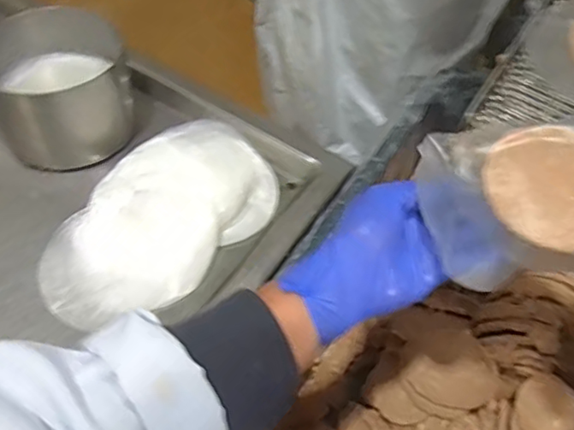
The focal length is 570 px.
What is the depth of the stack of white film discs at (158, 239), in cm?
57.1
